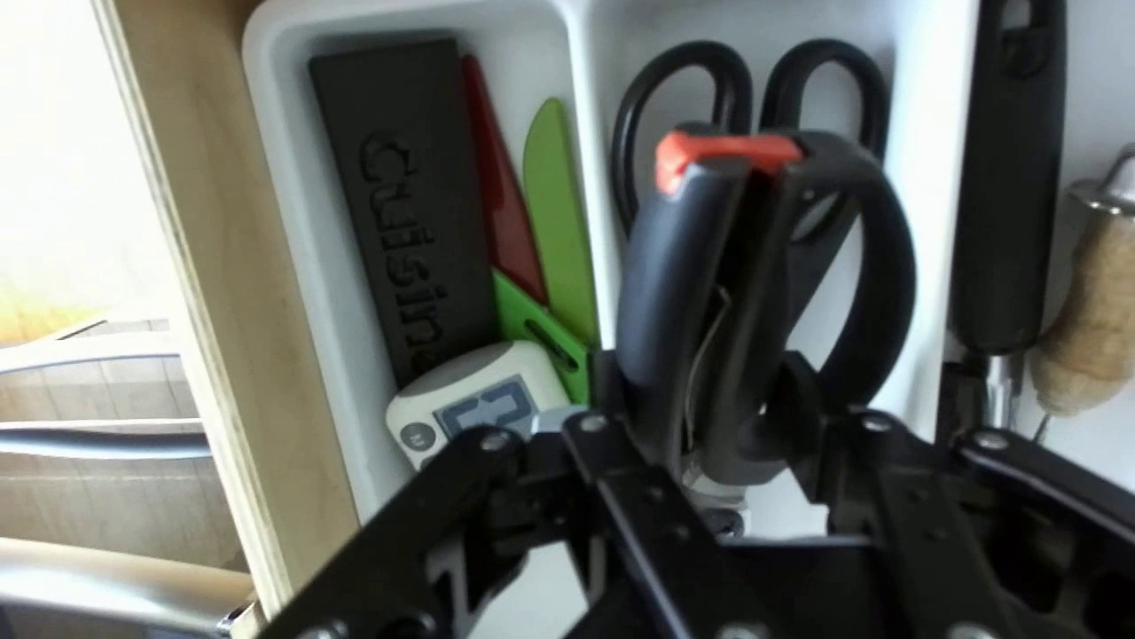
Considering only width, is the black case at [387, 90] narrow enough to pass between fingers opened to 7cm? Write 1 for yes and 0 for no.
1
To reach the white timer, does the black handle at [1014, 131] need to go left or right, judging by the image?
left
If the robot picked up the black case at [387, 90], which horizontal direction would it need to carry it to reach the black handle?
right
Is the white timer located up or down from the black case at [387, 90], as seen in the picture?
down
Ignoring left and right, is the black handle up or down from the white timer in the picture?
up
